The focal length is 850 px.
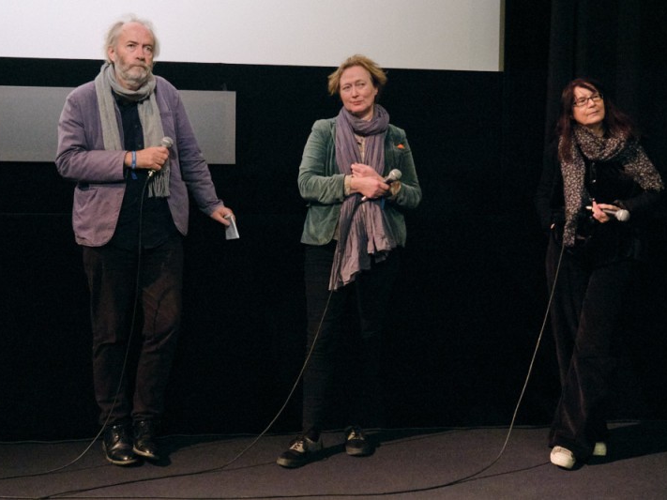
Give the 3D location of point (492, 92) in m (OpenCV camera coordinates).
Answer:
(0.66, -0.65, 3.50)

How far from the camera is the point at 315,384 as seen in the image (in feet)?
9.78

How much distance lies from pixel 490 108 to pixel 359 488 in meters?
1.66

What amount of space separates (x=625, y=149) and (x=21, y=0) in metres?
2.24

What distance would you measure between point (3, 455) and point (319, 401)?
116 cm

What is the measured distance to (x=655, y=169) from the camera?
298cm

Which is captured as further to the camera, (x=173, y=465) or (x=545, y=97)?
(x=545, y=97)

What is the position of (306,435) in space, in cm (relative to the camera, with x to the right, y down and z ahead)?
(-10, 66, 302)

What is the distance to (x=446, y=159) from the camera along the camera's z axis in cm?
351

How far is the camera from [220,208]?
9.82ft

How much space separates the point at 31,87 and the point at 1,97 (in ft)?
0.39

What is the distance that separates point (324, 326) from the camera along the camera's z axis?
2978mm

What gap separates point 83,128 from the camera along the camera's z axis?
2.83 meters

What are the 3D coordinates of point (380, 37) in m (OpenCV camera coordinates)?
(0.19, -0.84, 3.37)

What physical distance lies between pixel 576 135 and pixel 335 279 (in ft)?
3.25

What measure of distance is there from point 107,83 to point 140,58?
140 millimetres

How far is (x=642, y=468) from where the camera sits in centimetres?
297

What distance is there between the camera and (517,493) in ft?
8.86

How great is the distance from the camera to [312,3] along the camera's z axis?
3.32 metres

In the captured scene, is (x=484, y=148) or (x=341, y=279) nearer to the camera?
(x=341, y=279)
